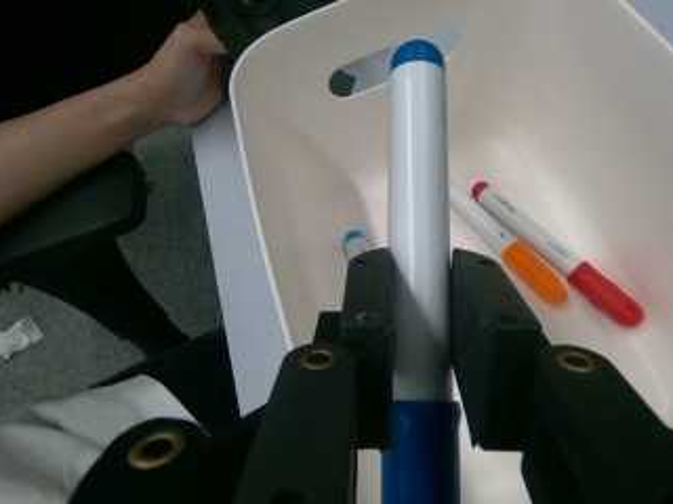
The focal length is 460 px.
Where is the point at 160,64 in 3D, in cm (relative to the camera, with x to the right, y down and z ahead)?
(-13.4, -14.5, 36.1)

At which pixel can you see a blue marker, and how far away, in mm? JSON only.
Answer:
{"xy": [417, 198], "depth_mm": 111}

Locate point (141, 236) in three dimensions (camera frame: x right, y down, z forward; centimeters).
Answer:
(-53.1, -4.4, 130.3)

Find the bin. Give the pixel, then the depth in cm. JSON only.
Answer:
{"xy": [665, 135], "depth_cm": 19.9}

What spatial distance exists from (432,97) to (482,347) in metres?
0.079

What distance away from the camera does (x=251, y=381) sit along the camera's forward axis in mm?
319

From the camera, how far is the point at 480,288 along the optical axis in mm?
84

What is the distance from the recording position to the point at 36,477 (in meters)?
0.350

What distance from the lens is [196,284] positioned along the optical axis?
119.3 cm

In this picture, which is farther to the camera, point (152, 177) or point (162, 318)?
point (152, 177)

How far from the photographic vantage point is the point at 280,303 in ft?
0.557

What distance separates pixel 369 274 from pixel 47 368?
1.331 metres

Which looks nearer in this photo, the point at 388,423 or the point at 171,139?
the point at 388,423

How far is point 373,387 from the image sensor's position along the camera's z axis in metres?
0.076

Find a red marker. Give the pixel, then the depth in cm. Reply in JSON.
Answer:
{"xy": [560, 255], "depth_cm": 27.8}

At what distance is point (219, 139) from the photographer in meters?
0.422

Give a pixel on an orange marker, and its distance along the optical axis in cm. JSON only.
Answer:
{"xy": [507, 246], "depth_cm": 28.9}

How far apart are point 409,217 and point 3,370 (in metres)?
1.422

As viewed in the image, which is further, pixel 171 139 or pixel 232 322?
pixel 171 139

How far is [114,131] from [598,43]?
1.156ft

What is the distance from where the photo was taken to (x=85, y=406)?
1.401ft
